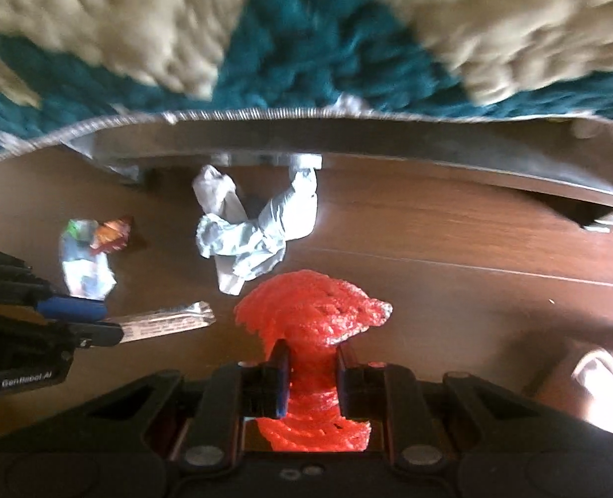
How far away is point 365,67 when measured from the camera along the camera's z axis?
0.497ft

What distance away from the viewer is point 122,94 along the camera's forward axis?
0.599 feet

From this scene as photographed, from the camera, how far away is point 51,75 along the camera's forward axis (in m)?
0.16

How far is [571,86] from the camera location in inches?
5.04

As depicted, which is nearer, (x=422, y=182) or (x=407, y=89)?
(x=407, y=89)

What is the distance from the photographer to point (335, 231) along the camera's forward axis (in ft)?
1.35

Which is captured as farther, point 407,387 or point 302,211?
point 302,211

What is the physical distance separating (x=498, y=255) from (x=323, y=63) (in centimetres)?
29.9

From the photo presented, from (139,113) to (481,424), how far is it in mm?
241

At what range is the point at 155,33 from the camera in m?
0.13

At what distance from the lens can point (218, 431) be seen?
0.06m

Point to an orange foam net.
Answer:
(317,317)

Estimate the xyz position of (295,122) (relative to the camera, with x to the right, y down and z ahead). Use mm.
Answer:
(-10, -104, 294)

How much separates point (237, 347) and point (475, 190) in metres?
0.32

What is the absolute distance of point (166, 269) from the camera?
17.49 inches

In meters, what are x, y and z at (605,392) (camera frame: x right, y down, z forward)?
(0.335, 0.157, 0.291)

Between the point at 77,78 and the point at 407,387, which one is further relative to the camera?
the point at 77,78

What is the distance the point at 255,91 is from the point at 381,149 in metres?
0.14
